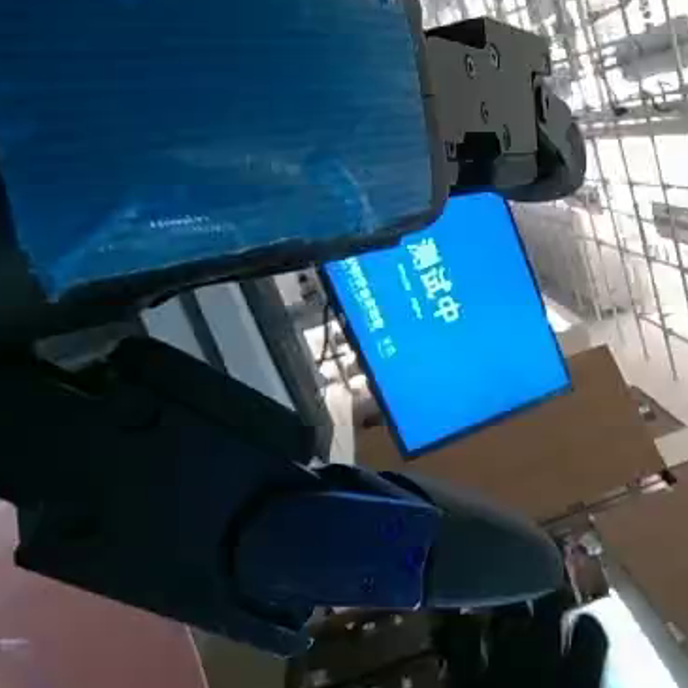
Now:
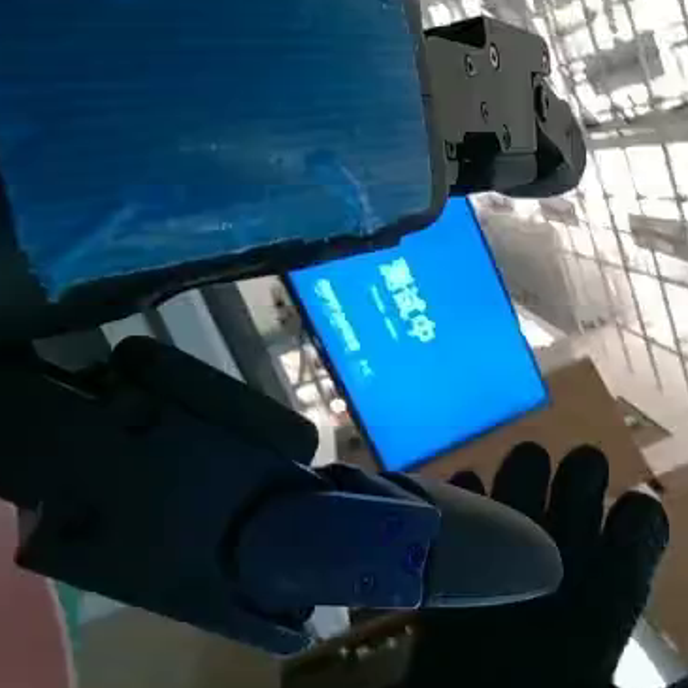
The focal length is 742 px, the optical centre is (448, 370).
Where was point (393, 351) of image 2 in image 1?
[417, 330]
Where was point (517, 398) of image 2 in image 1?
[538, 383]
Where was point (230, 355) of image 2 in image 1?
[259, 331]
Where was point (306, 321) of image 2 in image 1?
[332, 297]
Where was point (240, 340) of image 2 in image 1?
[268, 314]
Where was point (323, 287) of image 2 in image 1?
[351, 264]
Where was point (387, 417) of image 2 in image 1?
[408, 394]
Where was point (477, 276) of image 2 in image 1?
[505, 258]
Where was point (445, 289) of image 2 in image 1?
[473, 271]
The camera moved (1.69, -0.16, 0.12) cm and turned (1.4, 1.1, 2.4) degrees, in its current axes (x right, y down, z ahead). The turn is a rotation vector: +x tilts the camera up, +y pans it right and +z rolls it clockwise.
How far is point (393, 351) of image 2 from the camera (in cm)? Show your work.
In image 1: (417, 330)
Lens distortion: small
Without the rotation = (417, 330) rotated by (-1.4, -1.1, -2.4) degrees = (401, 350)
Disparity in x = 401 - 393 = 8 px, too small to triangulate
Depth by eye ≈ 128.6 cm
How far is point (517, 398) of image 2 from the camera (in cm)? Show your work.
In image 1: (538, 383)
Lens distortion: small
Without the rotation = (538, 383) rotated by (-1.4, -1.1, -2.4) degrees = (524, 398)
Disparity in x = 524 - 517 = 7 px, too small to triangulate
Depth by eye ≈ 137.1 cm
